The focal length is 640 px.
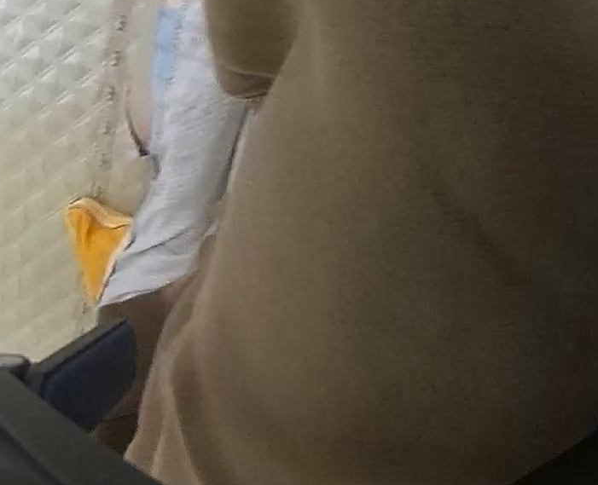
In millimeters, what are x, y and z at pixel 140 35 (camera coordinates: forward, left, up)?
(844, 229, 290)

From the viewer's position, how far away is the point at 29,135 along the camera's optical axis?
3.098 ft

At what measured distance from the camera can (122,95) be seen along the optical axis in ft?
3.071

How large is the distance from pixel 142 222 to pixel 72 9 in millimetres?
403

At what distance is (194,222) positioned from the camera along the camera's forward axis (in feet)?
2.059

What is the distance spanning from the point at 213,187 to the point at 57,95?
1.556 ft

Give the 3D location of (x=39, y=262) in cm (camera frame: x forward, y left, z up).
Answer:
(103.5, 45.1, -4.2)

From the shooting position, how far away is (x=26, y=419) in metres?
0.076

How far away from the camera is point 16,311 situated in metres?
1.066

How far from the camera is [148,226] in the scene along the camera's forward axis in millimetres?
687

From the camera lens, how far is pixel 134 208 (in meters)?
1.012

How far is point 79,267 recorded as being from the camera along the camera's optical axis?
1046 mm

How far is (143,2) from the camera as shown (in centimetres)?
84.5

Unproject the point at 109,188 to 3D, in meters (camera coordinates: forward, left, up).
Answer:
(0.995, 0.309, 0.084)

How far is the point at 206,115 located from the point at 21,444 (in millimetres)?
515
